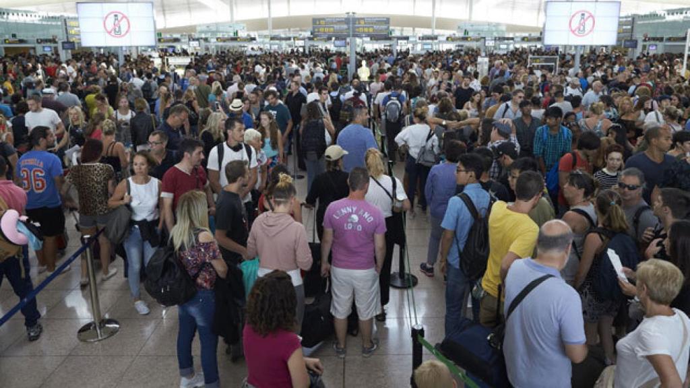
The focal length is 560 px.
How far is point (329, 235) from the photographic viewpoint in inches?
169

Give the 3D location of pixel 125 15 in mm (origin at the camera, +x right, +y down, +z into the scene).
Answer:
(-6614, -5374, 16922)

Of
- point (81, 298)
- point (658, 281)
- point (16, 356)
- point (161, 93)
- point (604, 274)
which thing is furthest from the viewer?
point (161, 93)

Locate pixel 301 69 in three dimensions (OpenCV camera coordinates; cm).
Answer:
(-149, -429, 1925)

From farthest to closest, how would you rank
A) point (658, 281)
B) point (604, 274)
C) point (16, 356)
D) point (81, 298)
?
point (81, 298) → point (16, 356) → point (604, 274) → point (658, 281)

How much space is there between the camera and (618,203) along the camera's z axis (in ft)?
12.8

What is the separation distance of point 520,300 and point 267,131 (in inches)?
203

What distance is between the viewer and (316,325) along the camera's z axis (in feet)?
15.2

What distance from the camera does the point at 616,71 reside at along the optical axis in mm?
17531

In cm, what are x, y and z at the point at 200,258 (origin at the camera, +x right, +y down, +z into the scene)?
(-98, 43, 379)

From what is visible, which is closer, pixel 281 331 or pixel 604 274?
pixel 281 331

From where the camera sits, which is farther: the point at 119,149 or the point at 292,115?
the point at 292,115

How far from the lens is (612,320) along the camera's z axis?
14.3 feet

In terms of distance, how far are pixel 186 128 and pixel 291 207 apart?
510 cm

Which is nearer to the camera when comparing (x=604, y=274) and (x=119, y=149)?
(x=604, y=274)

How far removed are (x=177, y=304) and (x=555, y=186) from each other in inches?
176

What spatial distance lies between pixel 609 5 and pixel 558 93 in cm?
932

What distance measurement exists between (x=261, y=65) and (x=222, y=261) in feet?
51.4

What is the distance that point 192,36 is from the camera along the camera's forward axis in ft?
120

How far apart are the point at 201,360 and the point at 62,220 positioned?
2.88 metres

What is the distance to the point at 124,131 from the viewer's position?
8.56 m

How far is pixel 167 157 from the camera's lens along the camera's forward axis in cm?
636

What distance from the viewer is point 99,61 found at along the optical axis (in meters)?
23.4
